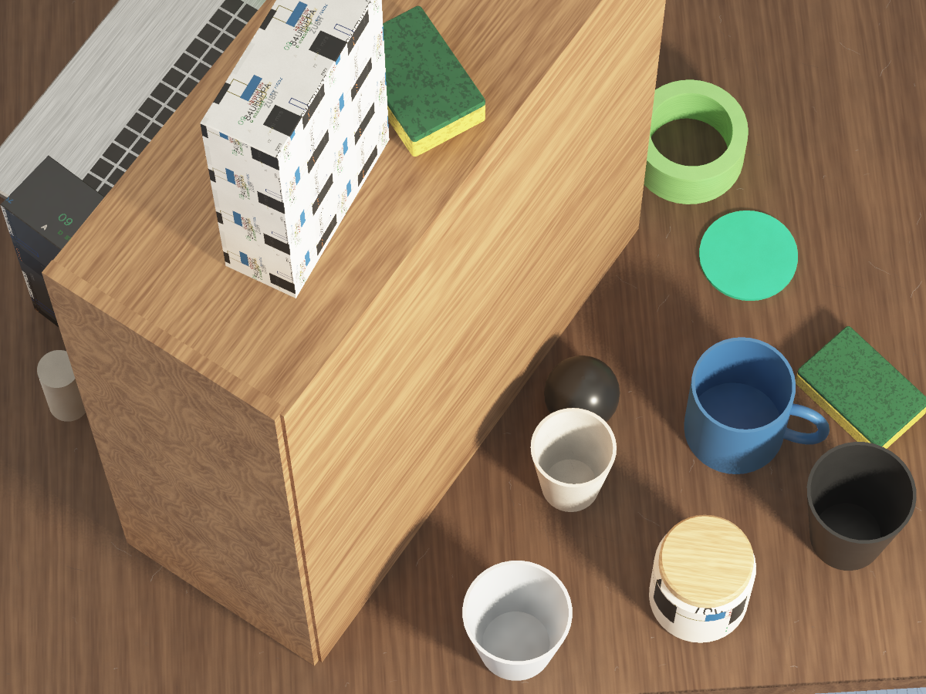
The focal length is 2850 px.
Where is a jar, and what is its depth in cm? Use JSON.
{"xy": [702, 578], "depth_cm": 236.4}
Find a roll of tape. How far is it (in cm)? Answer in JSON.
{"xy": [711, 112], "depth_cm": 263.2}
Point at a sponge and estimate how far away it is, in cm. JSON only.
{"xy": [426, 84], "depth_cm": 201.9}
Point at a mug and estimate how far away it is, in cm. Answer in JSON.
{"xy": [744, 406], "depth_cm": 253.2}
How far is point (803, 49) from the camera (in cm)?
268.6
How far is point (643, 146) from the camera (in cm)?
244.9
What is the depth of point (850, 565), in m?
2.452
